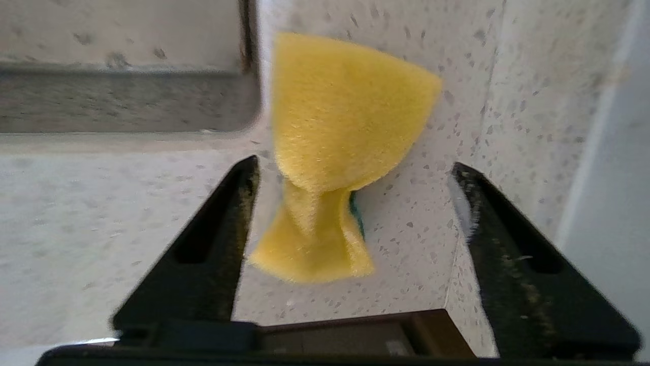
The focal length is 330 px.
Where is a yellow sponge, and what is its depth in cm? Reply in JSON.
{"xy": [335, 153], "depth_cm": 13.9}
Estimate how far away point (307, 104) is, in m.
0.13
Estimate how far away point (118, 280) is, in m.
0.17
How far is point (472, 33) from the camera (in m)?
0.15
